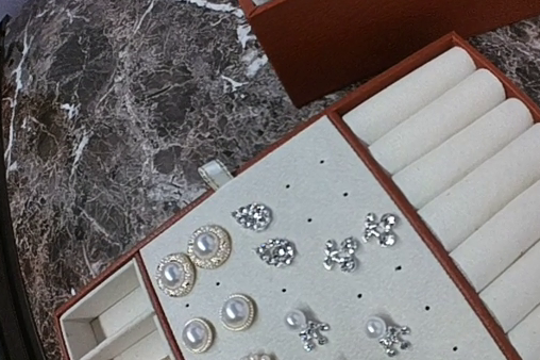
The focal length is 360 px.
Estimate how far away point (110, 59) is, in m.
0.21
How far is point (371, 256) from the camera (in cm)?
10.7
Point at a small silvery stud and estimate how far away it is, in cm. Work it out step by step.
Position in the image: (309, 329)
Endpoints: (295, 309), (322, 345)
Span in the image = sqrt((322 - 295)**2 + (345 - 309)**2) = 45 px
Real span ~ 1.4 cm
Distance = focal length * real span / span in the image = 360 * 1.4 / 45 = 11.2 cm
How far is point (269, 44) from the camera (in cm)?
11.9
